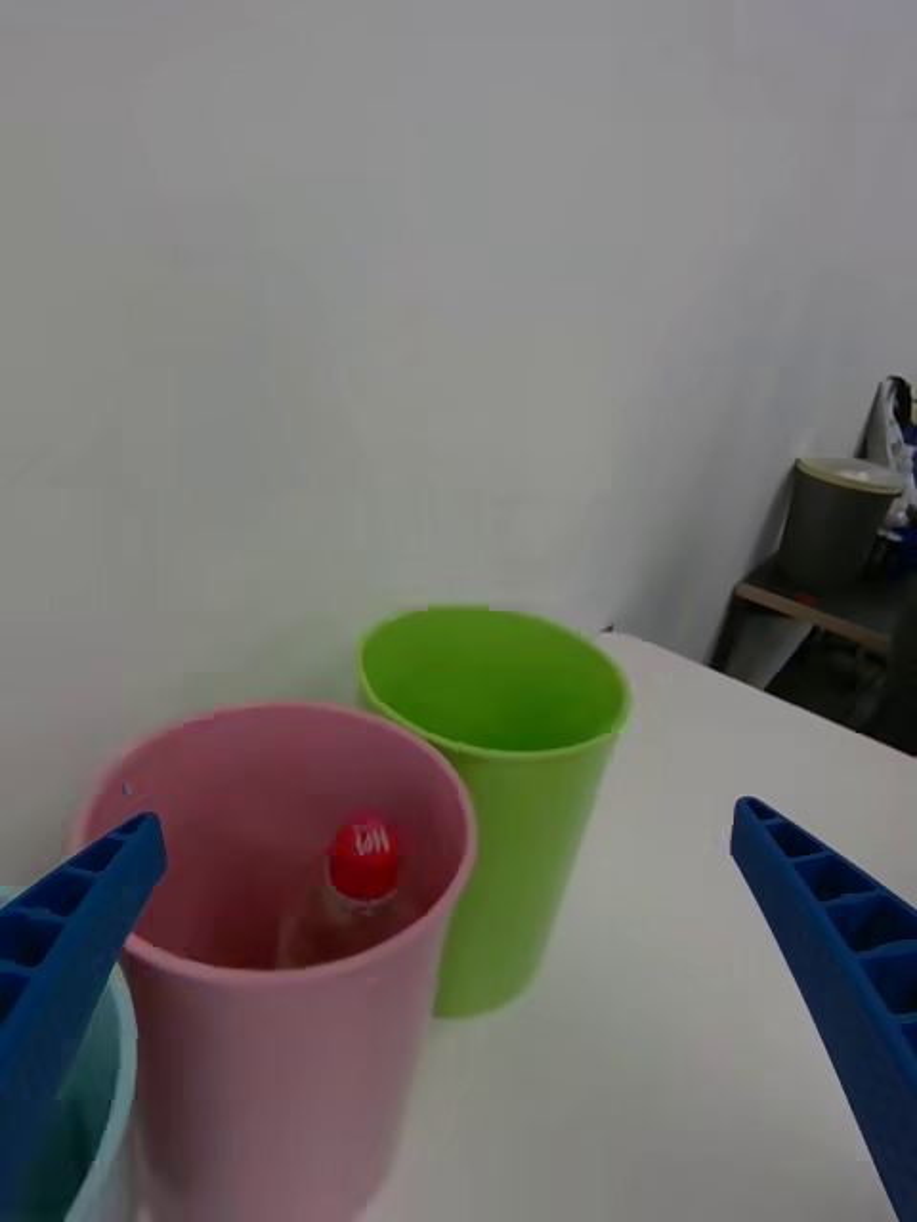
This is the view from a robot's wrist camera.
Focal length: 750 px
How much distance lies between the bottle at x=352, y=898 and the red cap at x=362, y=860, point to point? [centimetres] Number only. 1.9
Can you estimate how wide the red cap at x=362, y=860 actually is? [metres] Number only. 0.028
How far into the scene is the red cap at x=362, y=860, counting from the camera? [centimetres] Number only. 31.7
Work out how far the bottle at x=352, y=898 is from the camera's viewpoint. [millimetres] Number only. 321
